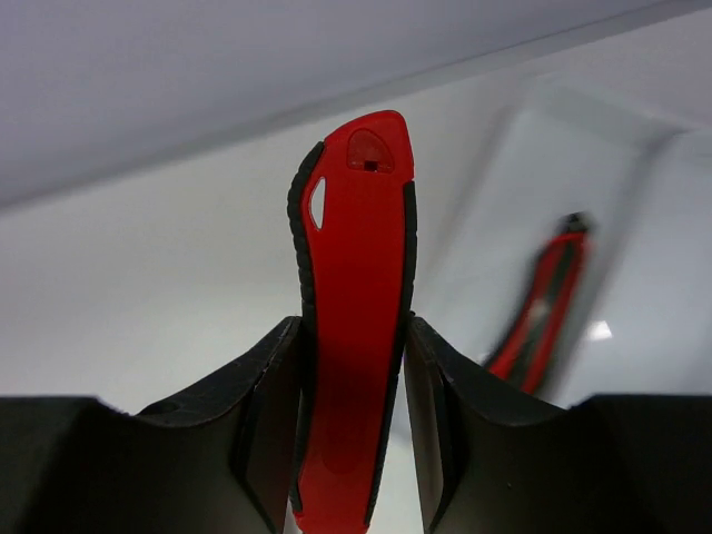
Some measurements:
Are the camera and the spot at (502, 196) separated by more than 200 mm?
yes
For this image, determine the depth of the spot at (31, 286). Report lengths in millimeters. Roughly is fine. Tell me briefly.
Somewhere near 385 mm.
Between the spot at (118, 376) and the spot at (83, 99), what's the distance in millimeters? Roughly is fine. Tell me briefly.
Somewhere around 213 mm.
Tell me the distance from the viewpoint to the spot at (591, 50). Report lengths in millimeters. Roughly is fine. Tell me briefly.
335 mm from the camera.
